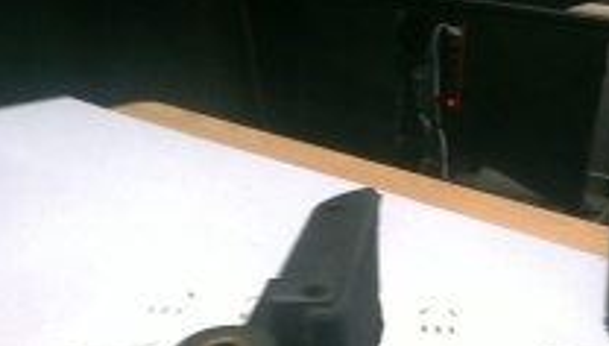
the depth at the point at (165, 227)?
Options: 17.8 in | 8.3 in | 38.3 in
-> 17.8 in
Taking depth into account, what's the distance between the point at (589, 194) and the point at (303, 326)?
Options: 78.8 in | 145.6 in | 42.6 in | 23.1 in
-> 78.8 in
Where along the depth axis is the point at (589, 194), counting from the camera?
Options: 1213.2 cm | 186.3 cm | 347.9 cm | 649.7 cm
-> 186.3 cm
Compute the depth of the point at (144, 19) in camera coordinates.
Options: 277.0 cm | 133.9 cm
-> 133.9 cm
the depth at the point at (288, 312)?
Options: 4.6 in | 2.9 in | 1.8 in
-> 2.9 in
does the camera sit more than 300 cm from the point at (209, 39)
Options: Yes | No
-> No
